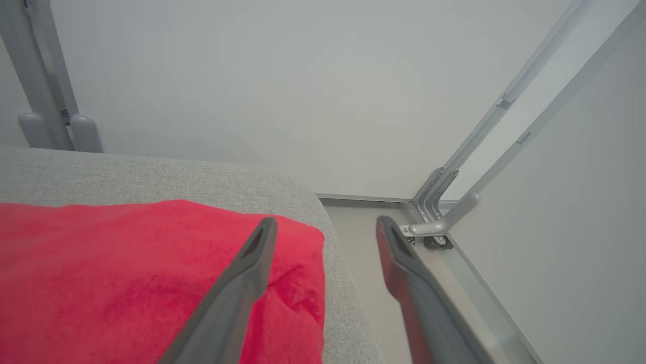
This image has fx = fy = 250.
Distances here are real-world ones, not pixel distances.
Determine the distance from the point at <72, 123> to the point at <234, 150>.
Answer: Around 282 millimetres, point to point.
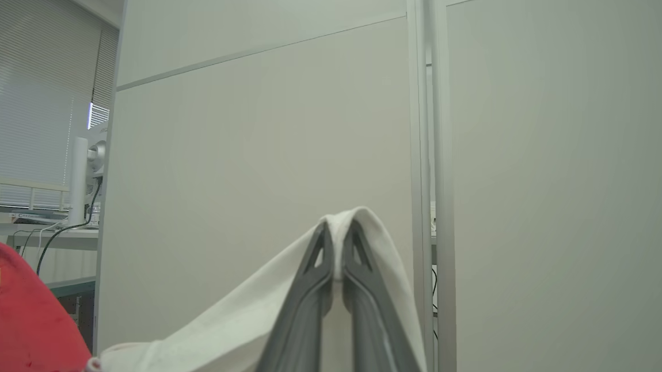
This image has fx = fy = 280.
Determine the distance from the point at <463, 287> to the point at <464, 237>.
Answer: Around 93 millimetres, point to point.
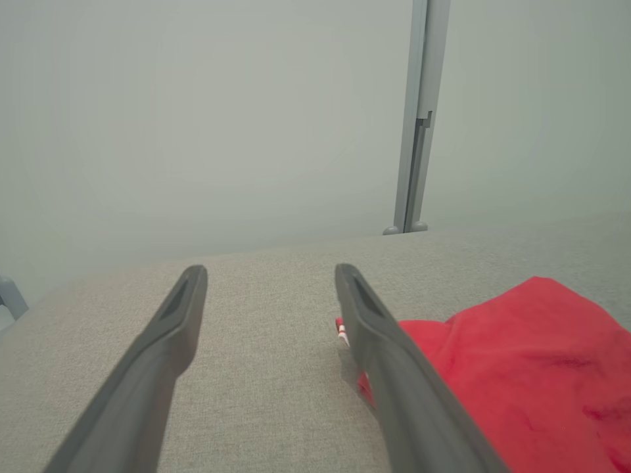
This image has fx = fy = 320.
Determine the distance from the point at <267, 347> to the folded garment at <549, 368>.
Answer: Around 215 millimetres, point to point.
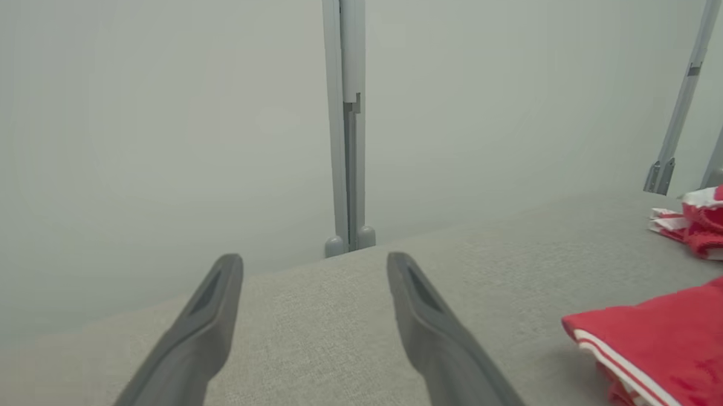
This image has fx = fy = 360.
Determine the distance from the striped hem at <659, 395> to the point at <283, 205>.
Answer: Around 552 millimetres, point to point.
